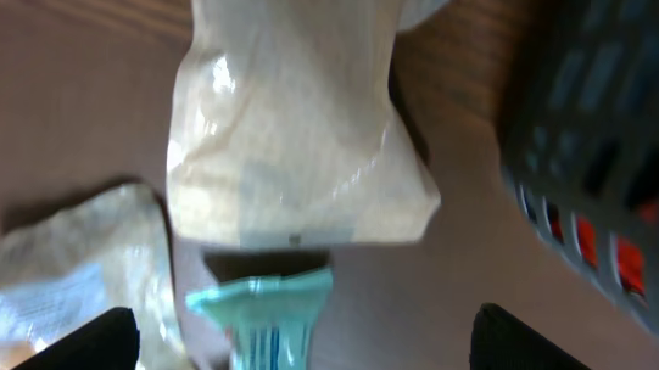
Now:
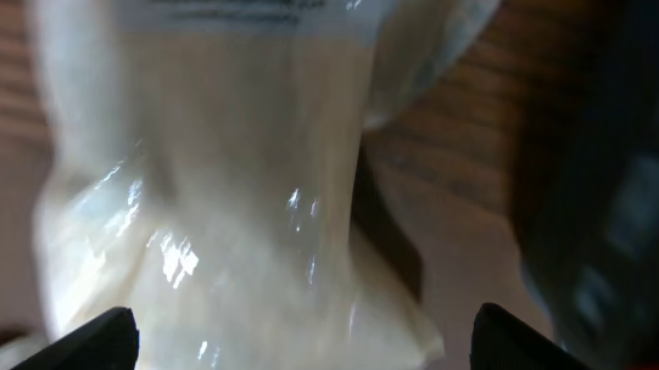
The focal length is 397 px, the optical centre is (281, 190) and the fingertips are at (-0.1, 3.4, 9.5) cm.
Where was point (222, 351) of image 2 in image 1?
[289, 185]
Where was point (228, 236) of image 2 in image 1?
[307, 89]
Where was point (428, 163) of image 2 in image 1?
[436, 77]
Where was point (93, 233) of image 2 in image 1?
[212, 92]
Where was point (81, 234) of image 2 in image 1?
[203, 92]
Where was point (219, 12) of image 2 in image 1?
out of view
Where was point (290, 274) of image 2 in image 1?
[345, 114]
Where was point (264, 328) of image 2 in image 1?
[323, 164]
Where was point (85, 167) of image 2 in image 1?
[214, 46]
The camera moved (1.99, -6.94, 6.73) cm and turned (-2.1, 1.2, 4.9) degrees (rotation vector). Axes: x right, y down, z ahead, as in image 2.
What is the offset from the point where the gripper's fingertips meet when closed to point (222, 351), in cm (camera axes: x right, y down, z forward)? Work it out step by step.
Match in image 1: (289, 185)
Lens distortion: small
Without the rotation = (289, 185) rotated by (2.1, -1.2, -4.9) degrees = (280, 170)
Parallax in y = 170 - 351 = -181 px
Pixels from centre = 170 - 190 = -20 px
Depth = (focal length * move down - pixels from centre * move ahead) / parallax = (397 * (-6.94) - (-20) * 6.73) / (-181) = (-2755.18 - (-134.6)) / (-181) = -2620.58 / (-181) = 14.5 cm
Right of the camera = (x - centre x) * depth / focal length = (222 - 281) * 14.5 / 397 = -2.2 cm
Down from the camera = (y - centre y) * depth / focal length = (351 - 190) * 14.5 / 397 = 5.9 cm
From the fingertips = (right, down, depth) - fingertips = (-2.2, 5.9, 14.5) - (-0.1, 3.4, 9.5) = (-2.1, 2.5, 5.0) cm
Is that point where the fingertips would close? no
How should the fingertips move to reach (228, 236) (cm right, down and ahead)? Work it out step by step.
Match in image 1: (307, 89)
Lens distortion: small
Without the rotation = (307, 89) rotated by (2.1, -1.2, -4.9) degrees = (289, 72)
Parallax in y = 72 - 236 = -164 px
Pixels from centre = 72 - 190 = -118 px
Depth = (focal length * move down - pixels from centre * move ahead) / parallax = (397 * (-6.94) - (-118) * 6.73) / (-164) = (-2755.18 - (-794.14)) / (-164) = -1961.04 / (-164) = 12.0 cm
Right of the camera = (x - centre x) * depth / focal length = (228 - 281) * 12.0 / 397 = -1.6 cm
Down from the camera = (y - centre y) * depth / focal length = (236 - 190) * 12.0 / 397 = 1.4 cm
From the fingertips = (right, down, depth) - fingertips = (-1.6, 1.4, 12.0) - (-0.1, 3.4, 9.5) = (-1.5, -2.0, 2.5) cm
Is that point where the fingertips would close? no
